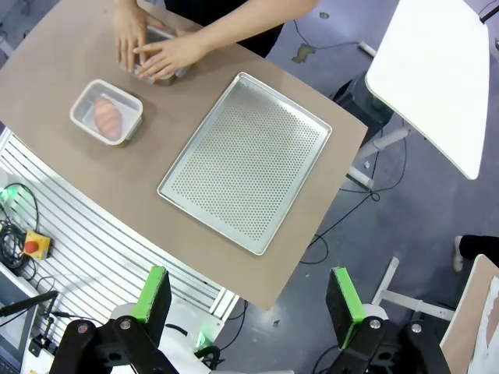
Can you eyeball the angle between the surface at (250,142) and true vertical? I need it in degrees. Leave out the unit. 90
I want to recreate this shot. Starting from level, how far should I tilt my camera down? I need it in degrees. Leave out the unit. 79
